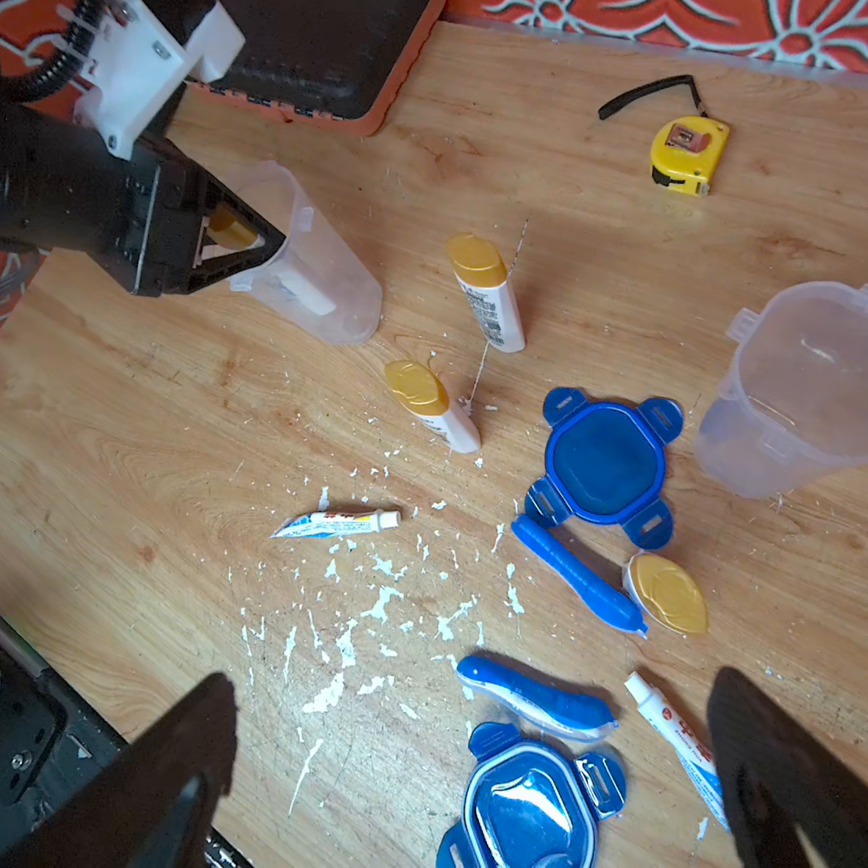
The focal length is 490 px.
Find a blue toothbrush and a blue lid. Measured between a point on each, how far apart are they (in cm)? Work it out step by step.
Blue toothbrush: pixel (537, 700), depth ≈ 32.4 cm
Blue lid: pixel (537, 807), depth ≈ 31.7 cm
Gap in the image plane ≈ 6.0 cm
Depth gap = 32.4 − 31.7 = 0.7 cm
Total distance = √(gap in the image plane² + depth gap²) = √(6.0² + 0.7²) = 6.0 cm
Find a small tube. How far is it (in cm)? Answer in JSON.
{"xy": [678, 738], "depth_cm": 29.5}
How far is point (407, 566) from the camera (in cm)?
38.5
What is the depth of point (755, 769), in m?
0.082
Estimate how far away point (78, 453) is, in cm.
49.5
